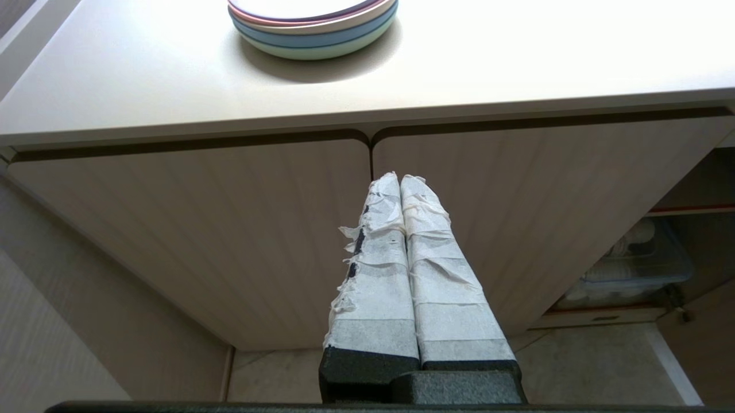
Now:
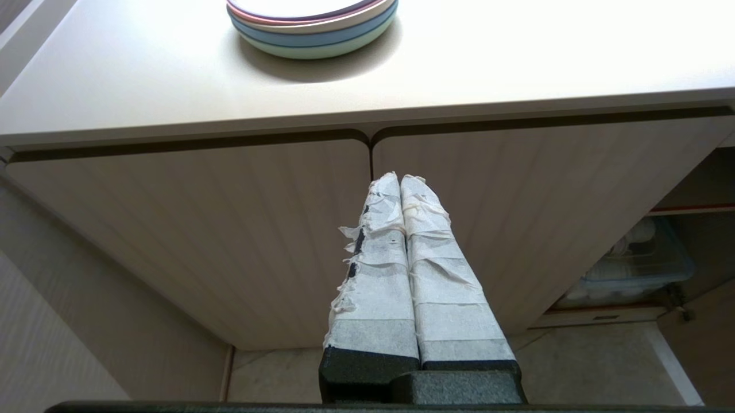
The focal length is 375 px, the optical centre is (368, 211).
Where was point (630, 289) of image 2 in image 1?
[629, 290]
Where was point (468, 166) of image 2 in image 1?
[468, 166]
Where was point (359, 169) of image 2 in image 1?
[359, 169]
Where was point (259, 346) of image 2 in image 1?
[259, 346]
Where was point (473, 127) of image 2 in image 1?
[473, 127]
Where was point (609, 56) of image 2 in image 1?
[608, 57]
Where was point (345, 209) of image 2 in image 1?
[345, 209]
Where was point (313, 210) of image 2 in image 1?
[314, 210]
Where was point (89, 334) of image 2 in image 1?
[89, 334]
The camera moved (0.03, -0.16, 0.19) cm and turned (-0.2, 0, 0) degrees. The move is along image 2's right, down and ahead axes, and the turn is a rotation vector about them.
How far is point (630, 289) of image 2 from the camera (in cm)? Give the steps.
Match in image 1: (629, 290)
Lens distortion: small
Without the rotation = (629, 290) rotated by (0.2, 0, 0) degrees = (629, 289)
Shift in x = 629 - 630 = -1 px, too small to triangulate
Estimated depth ≈ 98.1 cm
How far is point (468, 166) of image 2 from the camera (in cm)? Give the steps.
Match in image 1: (468, 166)
Lens distortion: small
Without the rotation = (468, 166) rotated by (0.2, 0, 0) degrees = (468, 165)
Shift in y = 165 - 166 = -1 px, too small to triangulate
Estimated depth ≈ 45.2 cm
